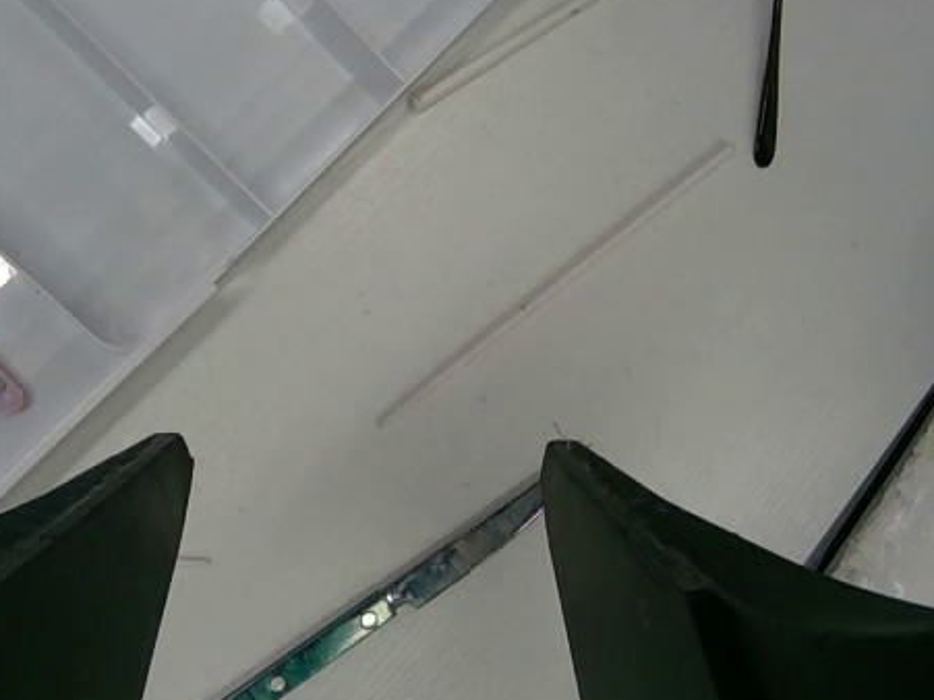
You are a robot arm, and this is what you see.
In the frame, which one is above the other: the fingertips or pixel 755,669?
The fingertips

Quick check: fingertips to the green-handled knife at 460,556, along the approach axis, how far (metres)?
~0.084 m

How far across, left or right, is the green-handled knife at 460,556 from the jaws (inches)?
Right: 1.4 in

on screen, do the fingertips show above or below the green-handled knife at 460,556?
Above

